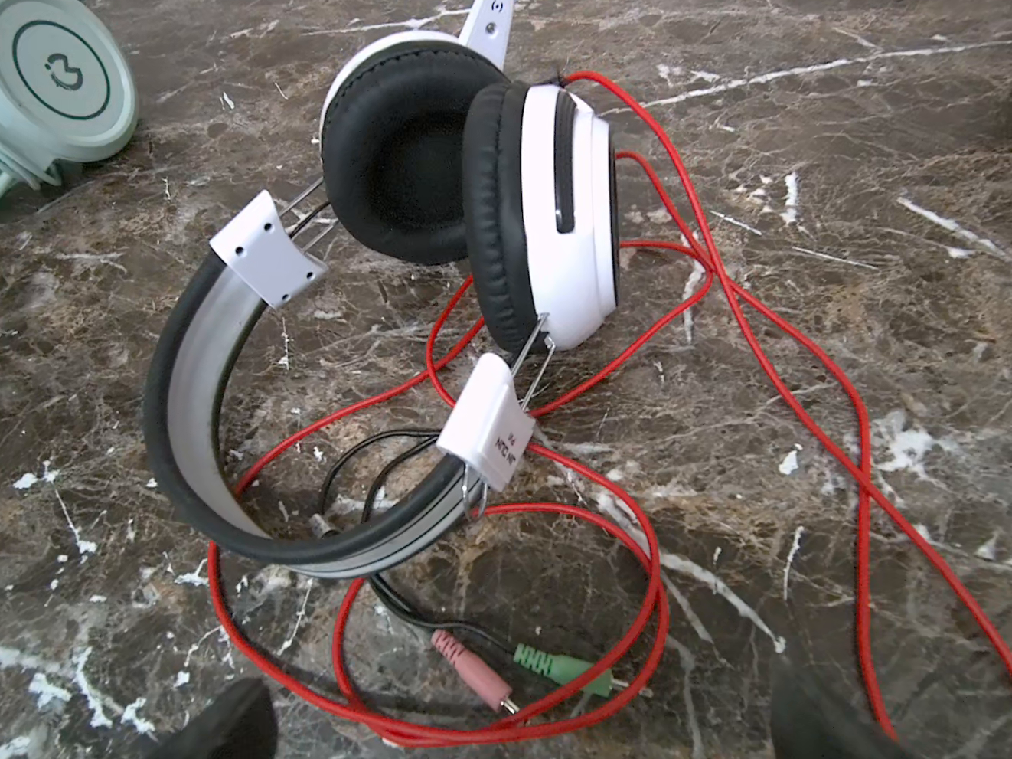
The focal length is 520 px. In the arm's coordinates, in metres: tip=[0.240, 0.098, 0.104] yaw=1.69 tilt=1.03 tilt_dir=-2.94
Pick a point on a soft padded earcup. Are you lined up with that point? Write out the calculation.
Soft padded earcup: at (396, 112)
Going straight down, the gripper lands at: (554, 720)
Offset right in the image ≈ -0.051 m
Offset up in the image ≈ 0.202 m
Image right, in the arm's axes = (cos(yaw), sin(yaw)) = (cos(1.69), sin(1.69)) = (-0.119, 0.993)
Image up, in the arm's axes = (-sin(yaw), cos(yaw)) = (-0.993, -0.119)
Move = offset right * image right + offset up * image up = -0.051 * (-0.119, 0.993) + 0.202 * (-0.993, -0.119) = (-0.195, -0.075) m
New position = tip + move = (0.240, 0.098) + (-0.195, -0.075) = (0.045, 0.023) m
Length of the move = sqrt((-0.195)^2 + (-0.075)^2) = 0.209 m
Lined up (within 0.02 m)? 0.209 >= 0.02, so no
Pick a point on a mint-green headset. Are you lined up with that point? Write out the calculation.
Mint-green headset: at (8, 64)
Going straight down, the gripper lands at: (554, 720)
Offset right in the image ≈ -0.311 m
Offset up in the image ≈ 0.321 m
Image right, in the arm's axes = (cos(yaw), sin(yaw)) = (cos(1.69), sin(1.69)) = (-0.119, 0.993)
Image up, in the arm's axes = (-sin(yaw), cos(yaw)) = (-0.993, -0.119)
Move = offset right * image right + offset up * image up = -0.311 * (-0.119, 0.993) + 0.321 * (-0.993, -0.119) = (-0.282, -0.347) m
New position = tip + move = (0.240, 0.098) + (-0.282, -0.347) = (-0.042, -0.249) m
Length of the move = sqrt((-0.282)^2 + (-0.347)^2) = 0.447 m
Lined up (within 0.02 m)? 0.447 >= 0.02, so no
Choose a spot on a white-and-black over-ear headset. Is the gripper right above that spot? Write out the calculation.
White-and-black over-ear headset: at (468, 164)
Going straight down, the gripper lands at: (554, 720)
Offset right in the image ≈ -0.018 m
Offset up in the image ≈ 0.153 m
Image right, in the arm's axes = (cos(yaw), sin(yaw)) = (cos(1.69), sin(1.69)) = (-0.119, 0.993)
Image up, in the arm's axes = (-sin(yaw), cos(yaw)) = (-0.993, -0.119)
Move = offset right * image right + offset up * image up = -0.018 * (-0.119, 0.993) + 0.153 * (-0.993, -0.119) = (-0.150, -0.036) m
New position = tip + move = (0.240, 0.098) + (-0.150, -0.036) = (0.090, 0.062) m
Length of the move = sqrt((-0.150)^2 + (-0.036)^2) = 0.154 m
Lined up (within 0.02 m)? 0.154 >= 0.02, so no
